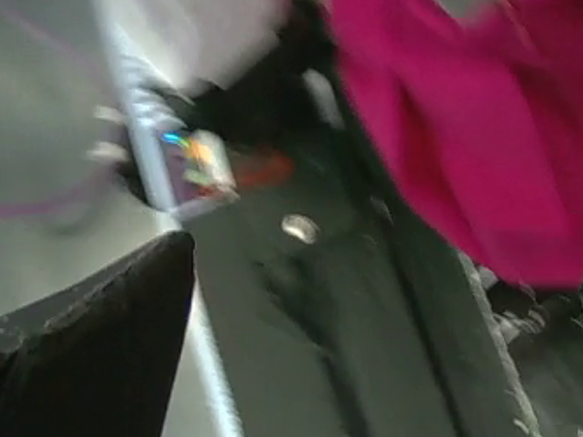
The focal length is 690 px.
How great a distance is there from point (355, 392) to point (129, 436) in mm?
308

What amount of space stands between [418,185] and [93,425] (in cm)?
22.6

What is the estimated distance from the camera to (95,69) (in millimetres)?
493

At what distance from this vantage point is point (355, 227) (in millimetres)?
434

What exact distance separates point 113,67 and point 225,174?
116 millimetres

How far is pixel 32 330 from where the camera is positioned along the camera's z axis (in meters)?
0.101

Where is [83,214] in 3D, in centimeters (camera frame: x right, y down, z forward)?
(-13.4, -0.3, 47.1)

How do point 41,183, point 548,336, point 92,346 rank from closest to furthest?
point 92,346 < point 548,336 < point 41,183

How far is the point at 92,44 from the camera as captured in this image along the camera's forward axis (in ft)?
1.632

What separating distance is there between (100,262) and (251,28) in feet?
0.721

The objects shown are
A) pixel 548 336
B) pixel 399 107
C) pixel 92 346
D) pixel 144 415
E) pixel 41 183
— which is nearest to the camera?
pixel 92 346

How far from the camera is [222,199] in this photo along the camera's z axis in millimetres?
454

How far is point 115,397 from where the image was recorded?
0.116 m

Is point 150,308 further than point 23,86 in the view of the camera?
No

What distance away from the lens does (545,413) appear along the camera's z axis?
39.3 centimetres

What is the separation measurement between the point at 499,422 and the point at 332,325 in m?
0.113

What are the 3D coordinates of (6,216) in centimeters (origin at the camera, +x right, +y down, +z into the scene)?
(-18.6, -0.2, 48.2)

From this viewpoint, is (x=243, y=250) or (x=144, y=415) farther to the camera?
(x=243, y=250)

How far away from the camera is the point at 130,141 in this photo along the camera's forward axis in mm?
476

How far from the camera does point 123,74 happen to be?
488 mm

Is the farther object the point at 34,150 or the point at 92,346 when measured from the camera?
the point at 34,150

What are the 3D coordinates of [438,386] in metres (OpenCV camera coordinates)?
(0.087, 0.100, 0.408)

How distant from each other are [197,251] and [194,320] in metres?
0.042
